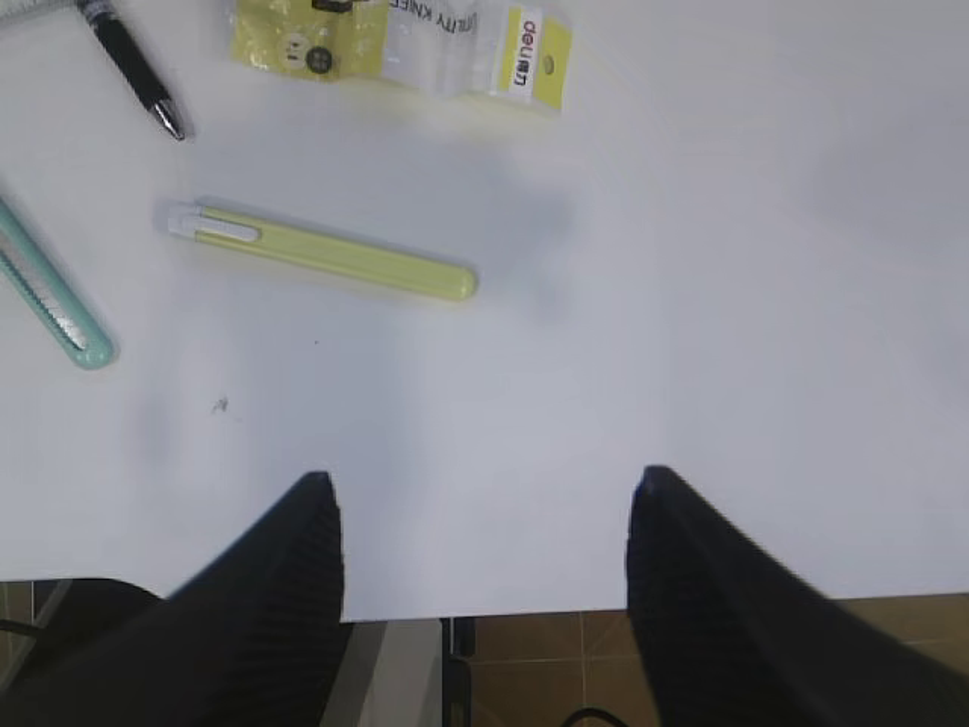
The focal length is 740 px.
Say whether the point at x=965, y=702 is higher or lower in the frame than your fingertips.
Lower
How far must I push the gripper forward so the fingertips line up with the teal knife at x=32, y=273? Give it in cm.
20.0 centimetres
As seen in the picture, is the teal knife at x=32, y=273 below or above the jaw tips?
Above
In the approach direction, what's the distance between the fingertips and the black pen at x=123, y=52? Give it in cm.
23.2 centimetres
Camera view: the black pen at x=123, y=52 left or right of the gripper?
Left
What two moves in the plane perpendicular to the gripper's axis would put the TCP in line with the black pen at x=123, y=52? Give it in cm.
Left by 14.2 centimetres; up by 5.2 centimetres
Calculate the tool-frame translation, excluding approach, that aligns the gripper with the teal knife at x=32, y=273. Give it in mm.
Left by 183 millimetres; down by 33 millimetres
